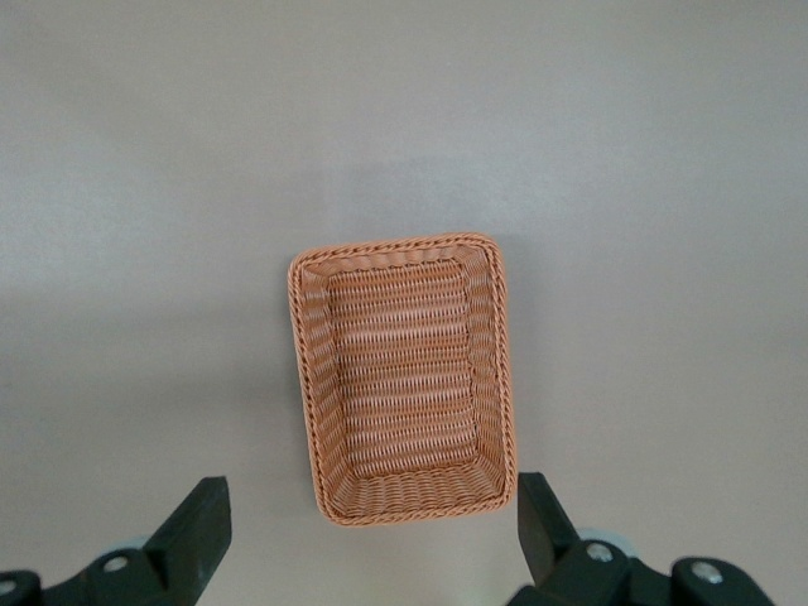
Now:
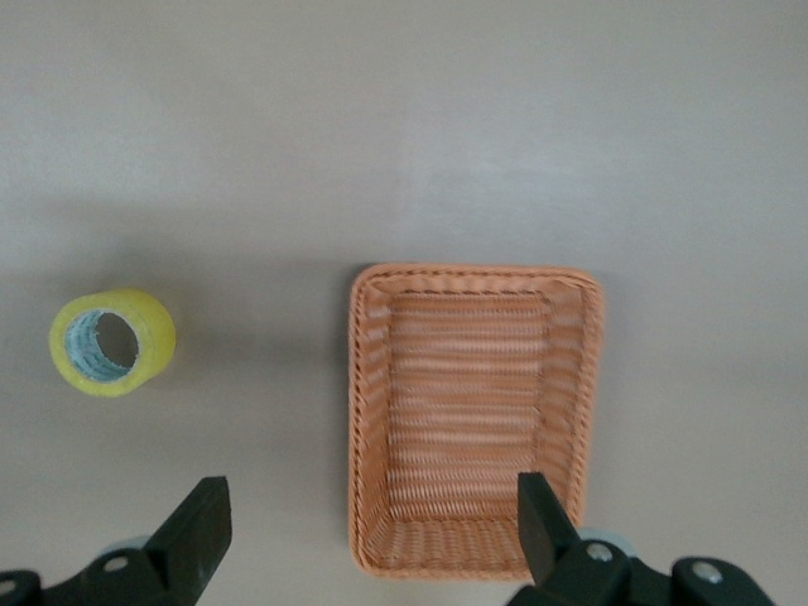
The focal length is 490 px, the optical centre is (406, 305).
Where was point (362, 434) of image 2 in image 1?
[314, 400]
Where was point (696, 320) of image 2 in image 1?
[595, 267]
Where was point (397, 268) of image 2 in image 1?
[322, 250]
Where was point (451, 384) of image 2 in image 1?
[390, 350]
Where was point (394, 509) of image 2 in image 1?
[357, 468]
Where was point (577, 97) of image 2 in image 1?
[462, 89]
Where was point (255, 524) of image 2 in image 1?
[236, 498]
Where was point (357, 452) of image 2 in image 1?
[312, 416]
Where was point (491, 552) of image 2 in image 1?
[445, 493]
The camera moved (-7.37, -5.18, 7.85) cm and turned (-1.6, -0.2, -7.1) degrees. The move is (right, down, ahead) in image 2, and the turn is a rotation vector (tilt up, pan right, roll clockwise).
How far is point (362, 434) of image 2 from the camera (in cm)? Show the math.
In image 1: (314, 400)
Lens distortion: small
Without the rotation = (314, 400) rotated by (1.6, 0.2, 7.1) degrees = (306, 374)
Shift in y = 374 − 434 = -60 px
Pixels from centre = 374 − 305 = 69 px
Depth = (focal length × move down − pixels from centre × move ahead) ÷ shift = (490 × (-5.18) − 69 × 7.85) ÷ (-60) = (-2538.2 − 541.65) ÷ (-60) = -3079.85 ÷ (-60) = 51.3 cm
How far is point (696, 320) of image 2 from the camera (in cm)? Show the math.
In image 1: (595, 267)
Lens distortion: small
Without the rotation = (595, 267) rotated by (1.6, 0.2, 7.1) degrees = (601, 277)
Shift in x = 601 − 696 = -95 px
Pixels from centre = 601 − 406 = 195 px
Depth = (focal length × move right − pixels from centre × move ahead) ÷ shift = (490 × (-7.37) − 195 × 7.85) ÷ (-95) = (-3611.3 − 1530.75) ÷ (-95) = -5142.05 ÷ (-95) = 54.1 cm
